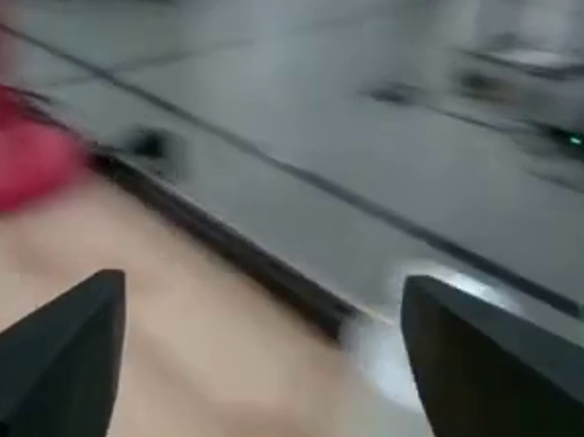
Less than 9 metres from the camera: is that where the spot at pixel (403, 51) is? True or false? true
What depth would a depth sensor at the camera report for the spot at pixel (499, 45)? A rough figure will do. Roughly 3.8 metres.
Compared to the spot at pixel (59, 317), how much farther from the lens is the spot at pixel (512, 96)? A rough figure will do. Roughly 3.4 metres farther from the camera.
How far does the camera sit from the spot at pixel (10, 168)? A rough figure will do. Somewhere near 0.5 metres.
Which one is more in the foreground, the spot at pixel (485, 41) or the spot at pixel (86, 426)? the spot at pixel (86, 426)
